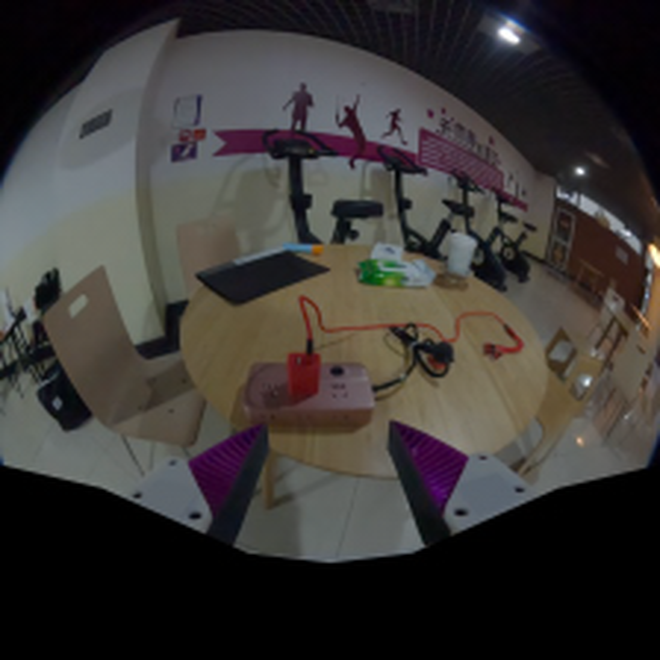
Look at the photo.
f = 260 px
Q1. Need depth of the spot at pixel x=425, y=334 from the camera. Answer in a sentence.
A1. The camera sees the spot at pixel x=425, y=334 at a depth of 48.5 cm.

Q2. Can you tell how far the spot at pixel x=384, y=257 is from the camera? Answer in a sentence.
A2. The spot at pixel x=384, y=257 is at a depth of 78.4 cm.

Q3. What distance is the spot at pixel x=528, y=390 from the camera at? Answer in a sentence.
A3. Along the camera's viewing axis, the spot at pixel x=528, y=390 is 35.1 cm out.

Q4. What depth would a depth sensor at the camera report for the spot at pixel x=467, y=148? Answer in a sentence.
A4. The distance between the lens and the spot at pixel x=467, y=148 is 263.7 cm.

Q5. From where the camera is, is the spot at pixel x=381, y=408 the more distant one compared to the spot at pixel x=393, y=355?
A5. no

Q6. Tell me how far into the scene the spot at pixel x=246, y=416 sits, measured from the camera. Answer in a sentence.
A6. From the lens, the spot at pixel x=246, y=416 is about 30.1 cm away.

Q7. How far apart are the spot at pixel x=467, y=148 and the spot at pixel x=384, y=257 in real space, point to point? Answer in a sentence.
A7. A straight line from the spot at pixel x=467, y=148 to the spot at pixel x=384, y=257 would be 355.4 cm long.

